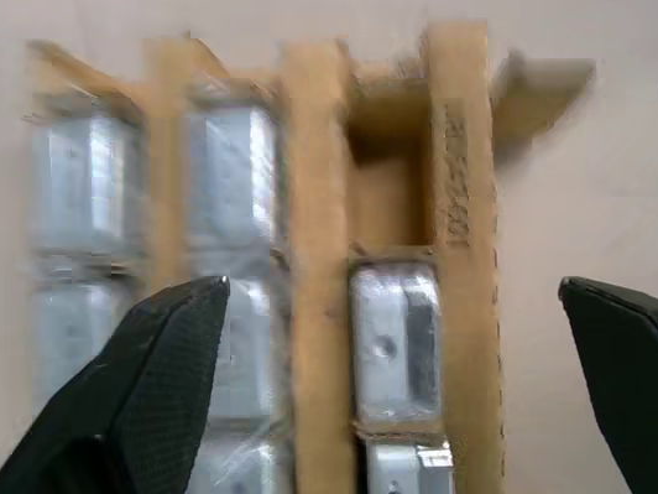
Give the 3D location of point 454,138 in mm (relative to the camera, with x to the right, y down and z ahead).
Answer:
(36, -31, 140)

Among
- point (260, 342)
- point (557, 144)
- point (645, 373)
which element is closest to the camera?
point (645, 373)

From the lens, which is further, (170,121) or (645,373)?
(170,121)

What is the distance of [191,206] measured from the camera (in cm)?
13.6

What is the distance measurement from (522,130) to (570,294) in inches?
3.24

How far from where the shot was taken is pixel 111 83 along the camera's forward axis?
0.487 ft

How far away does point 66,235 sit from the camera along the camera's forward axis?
0.456ft

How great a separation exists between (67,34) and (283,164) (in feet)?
0.393

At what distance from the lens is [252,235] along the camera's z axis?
13.4 centimetres

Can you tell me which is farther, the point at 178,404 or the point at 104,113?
the point at 104,113

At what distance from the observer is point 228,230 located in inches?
5.28

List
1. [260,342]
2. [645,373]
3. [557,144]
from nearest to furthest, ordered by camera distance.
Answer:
[645,373] < [260,342] < [557,144]

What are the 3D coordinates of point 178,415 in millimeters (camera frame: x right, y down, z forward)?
(-23, 26, 74)

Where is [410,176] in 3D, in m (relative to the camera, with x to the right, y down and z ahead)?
(0.028, -0.024, 0.168)

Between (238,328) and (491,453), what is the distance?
0.259 ft

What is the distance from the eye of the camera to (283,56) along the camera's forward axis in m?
0.148

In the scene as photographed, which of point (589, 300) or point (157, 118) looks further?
point (157, 118)

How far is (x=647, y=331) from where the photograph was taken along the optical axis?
0.228 feet

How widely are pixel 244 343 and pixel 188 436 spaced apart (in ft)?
0.176

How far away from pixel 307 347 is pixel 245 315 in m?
0.021

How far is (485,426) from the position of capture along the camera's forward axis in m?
0.134

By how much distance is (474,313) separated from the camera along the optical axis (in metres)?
0.137

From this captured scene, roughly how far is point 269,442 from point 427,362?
1.89 inches
